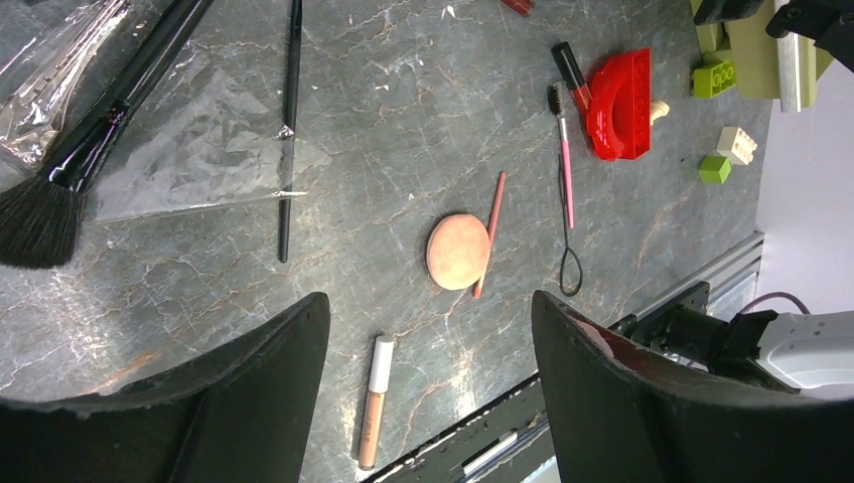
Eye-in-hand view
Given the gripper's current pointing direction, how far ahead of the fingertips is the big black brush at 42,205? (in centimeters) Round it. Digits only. 5
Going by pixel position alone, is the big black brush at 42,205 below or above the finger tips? above
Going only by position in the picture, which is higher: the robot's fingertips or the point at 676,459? the robot's fingertips
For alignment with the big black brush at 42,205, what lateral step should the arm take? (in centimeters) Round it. 16 to the left
